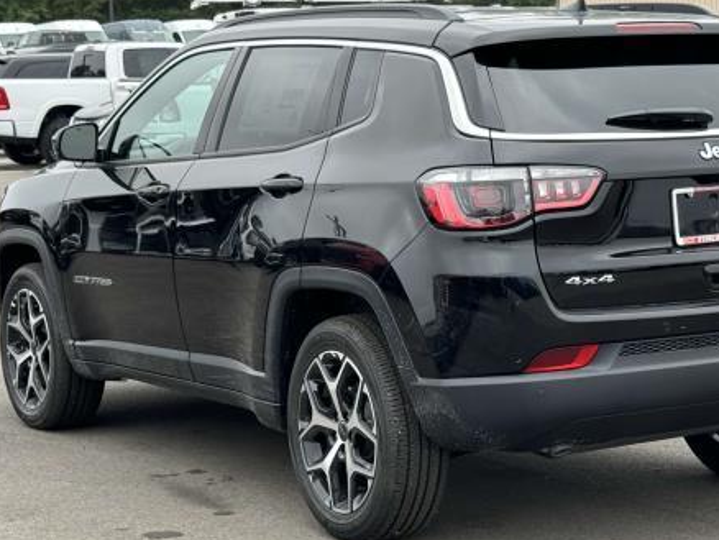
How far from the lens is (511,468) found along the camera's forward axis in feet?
24.2

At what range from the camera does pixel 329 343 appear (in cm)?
621

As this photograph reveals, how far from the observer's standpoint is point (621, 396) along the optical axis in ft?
18.6

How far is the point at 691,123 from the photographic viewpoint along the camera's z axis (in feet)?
19.7

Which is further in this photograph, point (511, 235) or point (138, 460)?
point (138, 460)

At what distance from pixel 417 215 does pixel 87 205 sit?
2363 millimetres

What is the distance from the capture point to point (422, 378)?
5.80m

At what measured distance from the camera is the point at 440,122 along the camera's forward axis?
5.89 meters

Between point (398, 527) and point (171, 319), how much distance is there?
5.00 feet

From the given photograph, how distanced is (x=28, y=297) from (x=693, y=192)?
11.5 ft

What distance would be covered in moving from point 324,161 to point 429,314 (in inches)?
32.2

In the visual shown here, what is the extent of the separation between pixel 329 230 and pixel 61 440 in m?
2.47

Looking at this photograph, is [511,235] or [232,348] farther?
[232,348]

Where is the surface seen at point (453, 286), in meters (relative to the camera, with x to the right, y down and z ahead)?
(0.28, 0.05, 5.68)

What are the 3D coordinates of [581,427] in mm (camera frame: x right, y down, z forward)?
(669, 474, 5724)

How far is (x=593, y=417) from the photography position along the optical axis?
224 inches

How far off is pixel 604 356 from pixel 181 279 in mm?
1949

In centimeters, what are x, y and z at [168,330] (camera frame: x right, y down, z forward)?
(-72, 23, 725)

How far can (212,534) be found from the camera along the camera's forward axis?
6.44 metres

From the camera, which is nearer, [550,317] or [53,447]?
[550,317]

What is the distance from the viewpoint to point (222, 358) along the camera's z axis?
6.89 meters
